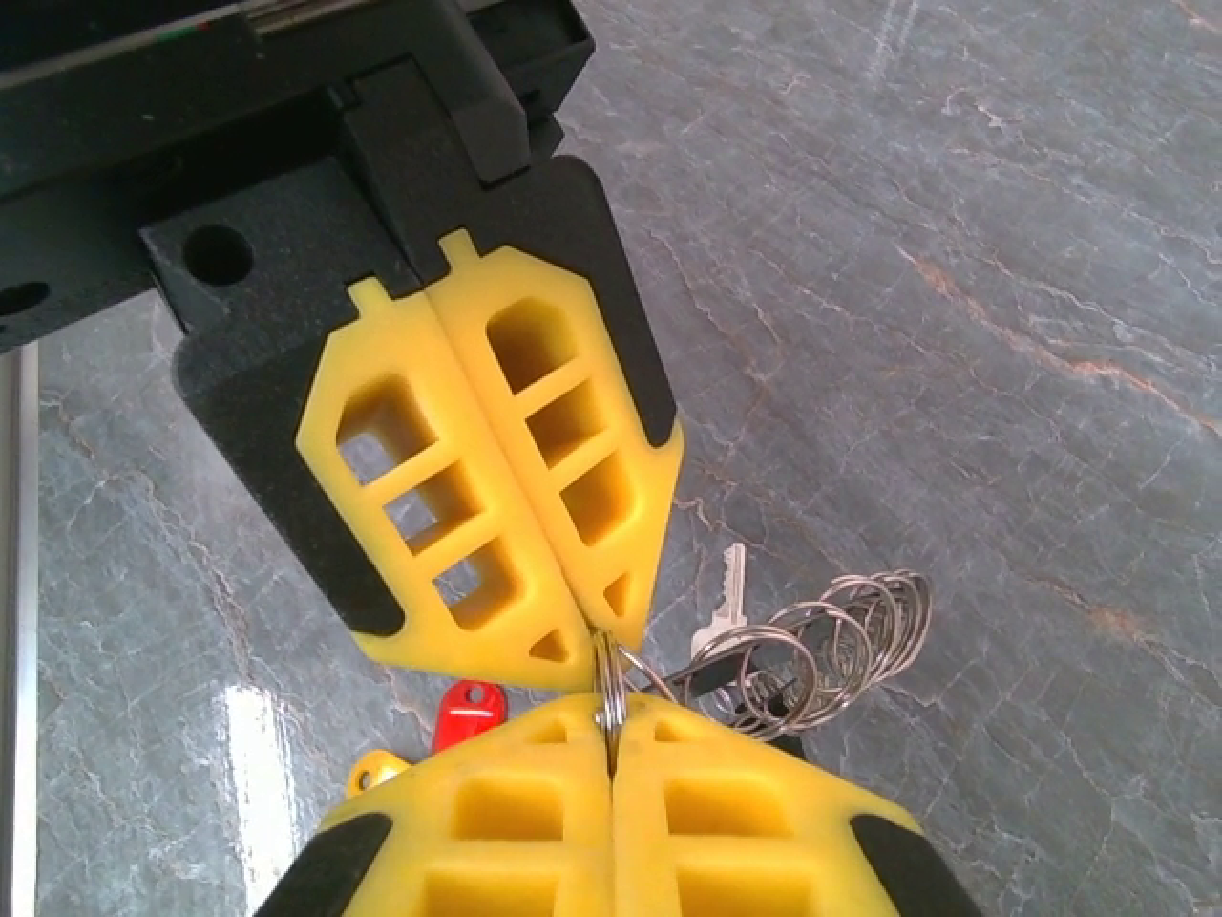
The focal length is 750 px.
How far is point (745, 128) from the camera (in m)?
0.399
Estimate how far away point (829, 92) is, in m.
0.413
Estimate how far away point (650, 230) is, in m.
0.362
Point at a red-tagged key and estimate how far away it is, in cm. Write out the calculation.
Location: (472, 707)
Opposite edges: (438, 721), (502, 693)
Apparent size = sqrt((502 - 438)^2 + (721 - 693)^2) = 70 px
Physical size ≈ 2.2 cm
Distance from the camera = focal length * physical size / apparent size = 750 * 2.2 / 70 = 23.6 cm
